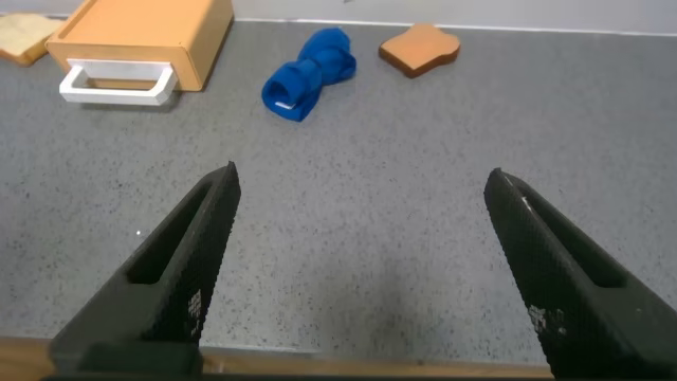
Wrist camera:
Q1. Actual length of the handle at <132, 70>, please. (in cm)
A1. Roughly 15.2 centimeters.

